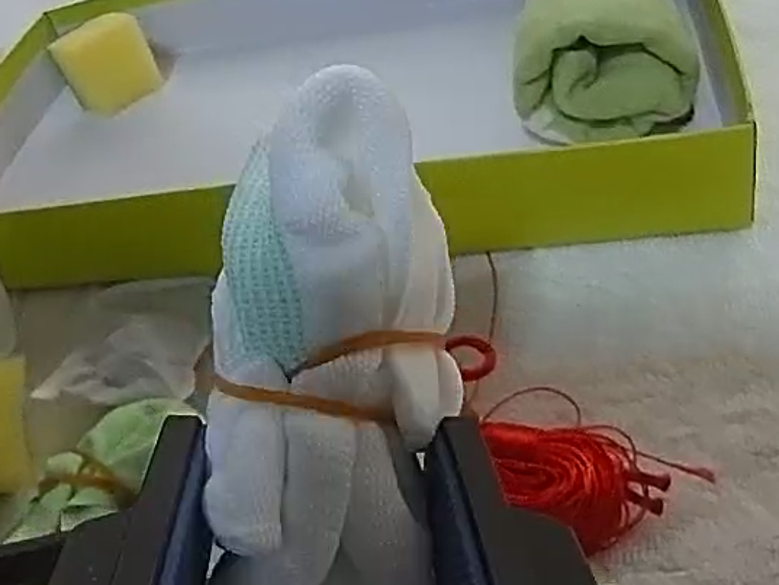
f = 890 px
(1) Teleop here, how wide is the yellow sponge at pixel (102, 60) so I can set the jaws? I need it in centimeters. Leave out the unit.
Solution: 3.6
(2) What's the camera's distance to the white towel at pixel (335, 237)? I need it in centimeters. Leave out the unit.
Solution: 10.3
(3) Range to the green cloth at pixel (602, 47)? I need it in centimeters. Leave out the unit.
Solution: 23.6
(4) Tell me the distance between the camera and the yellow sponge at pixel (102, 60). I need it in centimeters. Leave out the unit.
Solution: 34.5
